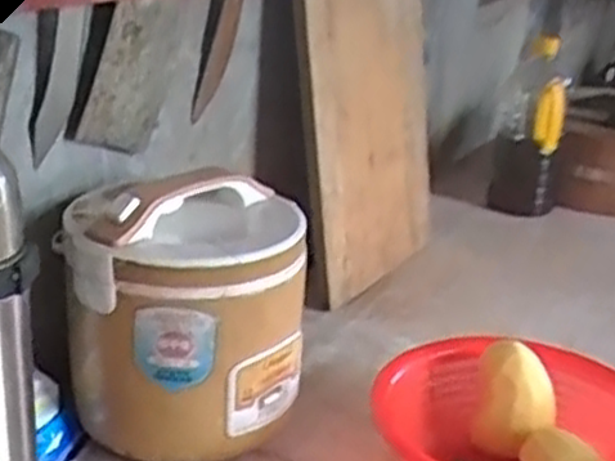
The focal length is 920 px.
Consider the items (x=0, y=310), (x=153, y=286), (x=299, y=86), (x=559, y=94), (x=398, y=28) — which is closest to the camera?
(x=0, y=310)

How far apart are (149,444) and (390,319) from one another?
42.7cm

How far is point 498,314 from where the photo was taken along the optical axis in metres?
1.267

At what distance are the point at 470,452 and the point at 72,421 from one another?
1.198ft

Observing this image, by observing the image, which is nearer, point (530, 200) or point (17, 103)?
point (17, 103)

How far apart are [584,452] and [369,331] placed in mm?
383

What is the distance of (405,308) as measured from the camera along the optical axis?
3.827 feet

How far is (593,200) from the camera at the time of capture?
1632 mm

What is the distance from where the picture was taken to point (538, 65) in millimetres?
1441

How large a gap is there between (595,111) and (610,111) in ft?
0.087

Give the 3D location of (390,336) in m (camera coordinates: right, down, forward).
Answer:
(0.101, 0.129, 1.111)

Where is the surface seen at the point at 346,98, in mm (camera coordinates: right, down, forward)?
(48, -160, 1127)

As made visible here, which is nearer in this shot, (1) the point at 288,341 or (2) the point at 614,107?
(1) the point at 288,341

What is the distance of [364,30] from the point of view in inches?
45.55

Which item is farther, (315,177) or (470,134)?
(470,134)

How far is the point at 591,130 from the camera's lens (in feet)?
4.822

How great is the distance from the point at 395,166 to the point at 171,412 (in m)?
0.597

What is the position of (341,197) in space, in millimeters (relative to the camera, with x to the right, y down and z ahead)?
(42, -40, 1133)

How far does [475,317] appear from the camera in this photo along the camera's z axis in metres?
1.240

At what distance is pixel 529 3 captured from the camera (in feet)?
8.170

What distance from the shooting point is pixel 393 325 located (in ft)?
3.723

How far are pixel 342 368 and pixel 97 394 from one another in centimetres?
29.8

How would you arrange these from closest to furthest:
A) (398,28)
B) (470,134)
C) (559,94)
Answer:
(398,28) < (559,94) < (470,134)
